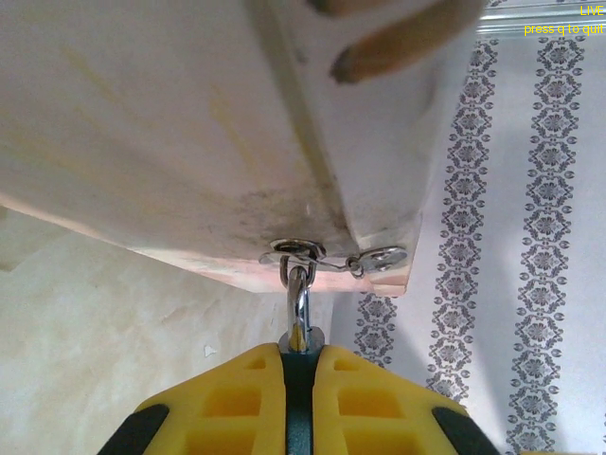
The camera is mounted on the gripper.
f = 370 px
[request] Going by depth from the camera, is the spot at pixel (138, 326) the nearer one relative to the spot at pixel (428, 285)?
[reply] Yes.
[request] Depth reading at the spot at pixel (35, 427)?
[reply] Around 117 mm.
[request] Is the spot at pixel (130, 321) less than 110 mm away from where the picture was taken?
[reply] No.
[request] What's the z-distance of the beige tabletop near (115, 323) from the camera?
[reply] Around 146 mm.
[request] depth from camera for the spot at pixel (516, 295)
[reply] Around 630 mm.
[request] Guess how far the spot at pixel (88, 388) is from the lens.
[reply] Around 136 mm.
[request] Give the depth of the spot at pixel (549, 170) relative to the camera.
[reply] Around 633 mm.
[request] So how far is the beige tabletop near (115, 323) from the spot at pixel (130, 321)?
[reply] Around 8 mm.
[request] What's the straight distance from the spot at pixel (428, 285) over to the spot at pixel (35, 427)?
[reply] Around 639 mm.
